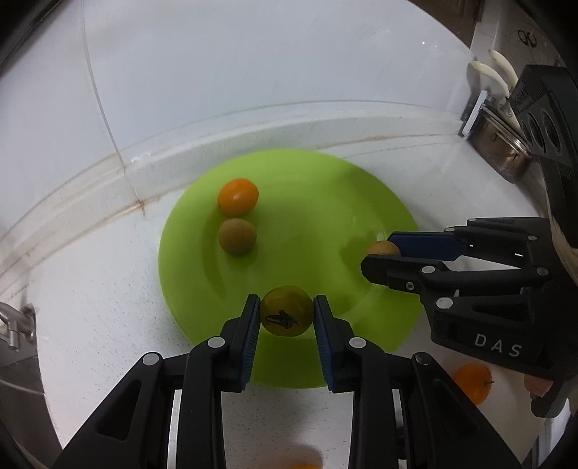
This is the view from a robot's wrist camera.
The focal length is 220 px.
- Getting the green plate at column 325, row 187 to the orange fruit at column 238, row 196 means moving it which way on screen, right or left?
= left
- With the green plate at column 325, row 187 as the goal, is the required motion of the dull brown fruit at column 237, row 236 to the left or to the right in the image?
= right
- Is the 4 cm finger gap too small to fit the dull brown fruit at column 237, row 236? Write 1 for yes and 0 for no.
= 0
